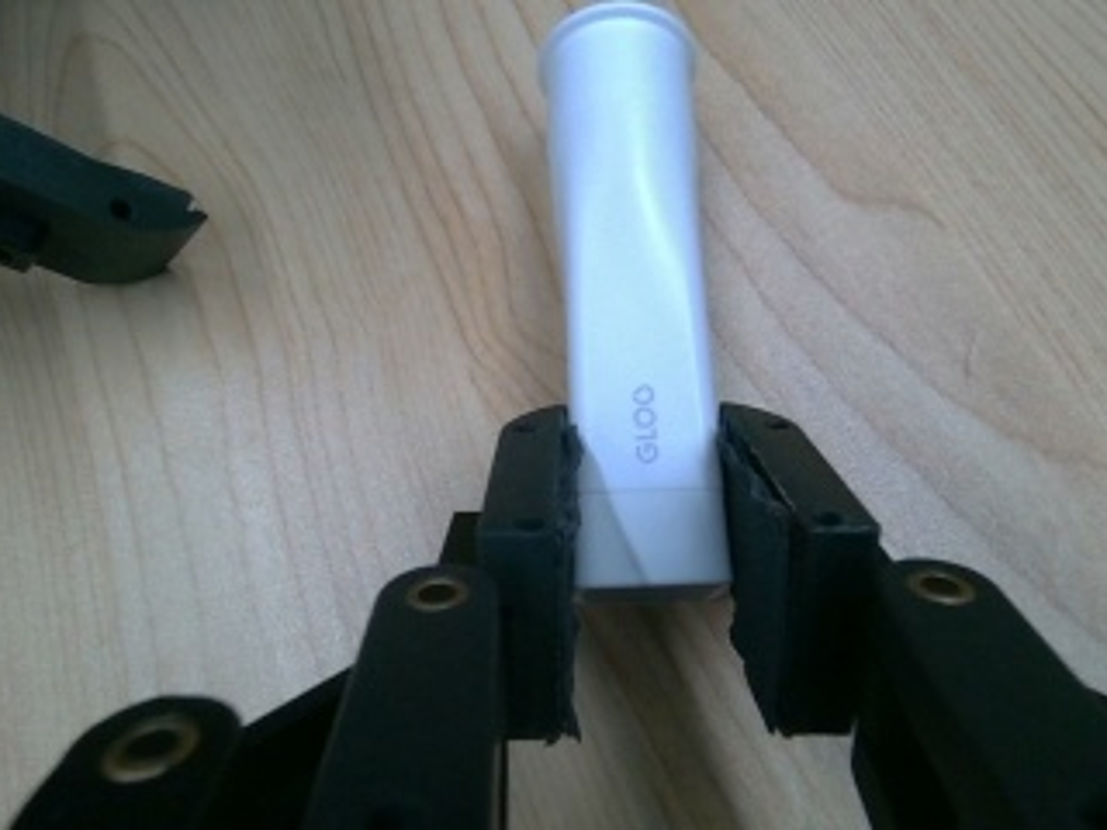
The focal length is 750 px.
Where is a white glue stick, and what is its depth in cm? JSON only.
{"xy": [638, 330], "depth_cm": 8.5}
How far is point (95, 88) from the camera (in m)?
0.145
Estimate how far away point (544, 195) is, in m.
0.134
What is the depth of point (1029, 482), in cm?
11.4
